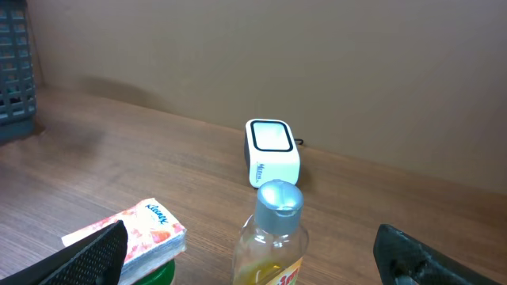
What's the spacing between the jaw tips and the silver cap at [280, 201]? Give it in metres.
0.074 metres.
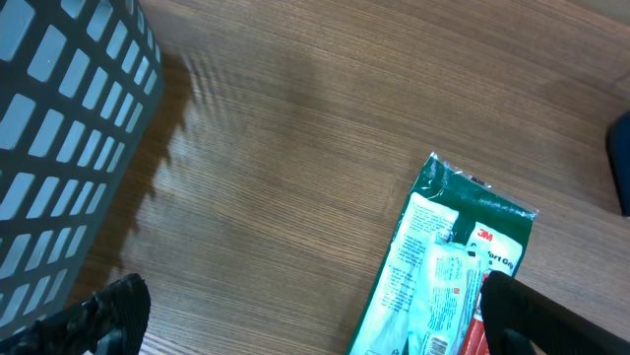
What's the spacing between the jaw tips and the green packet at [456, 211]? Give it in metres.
0.270 metres.
